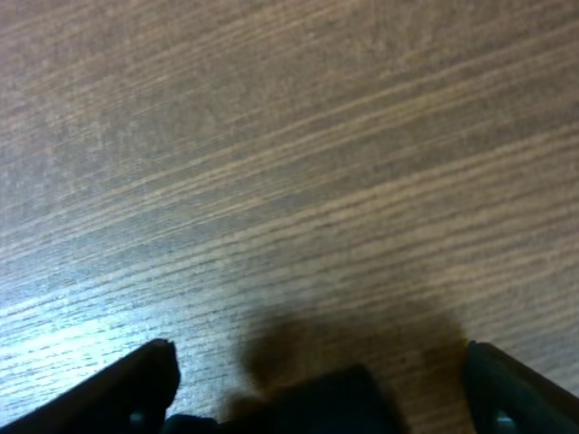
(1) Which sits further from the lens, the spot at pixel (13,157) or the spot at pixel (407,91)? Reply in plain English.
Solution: That's the spot at pixel (13,157).
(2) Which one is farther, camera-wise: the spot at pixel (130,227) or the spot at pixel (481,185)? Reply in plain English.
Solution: My answer is the spot at pixel (130,227).
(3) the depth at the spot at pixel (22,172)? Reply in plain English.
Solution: Maybe 147mm.
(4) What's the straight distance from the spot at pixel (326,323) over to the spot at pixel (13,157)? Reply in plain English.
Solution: roughly 128mm
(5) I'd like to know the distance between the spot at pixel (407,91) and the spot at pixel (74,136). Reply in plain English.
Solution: ~115mm
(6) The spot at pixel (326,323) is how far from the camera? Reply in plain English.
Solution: Estimated at 107mm.
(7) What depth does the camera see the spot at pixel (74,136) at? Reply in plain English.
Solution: 144mm or so.
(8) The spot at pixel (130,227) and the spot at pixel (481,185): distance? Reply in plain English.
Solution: About 108mm, straight-line.
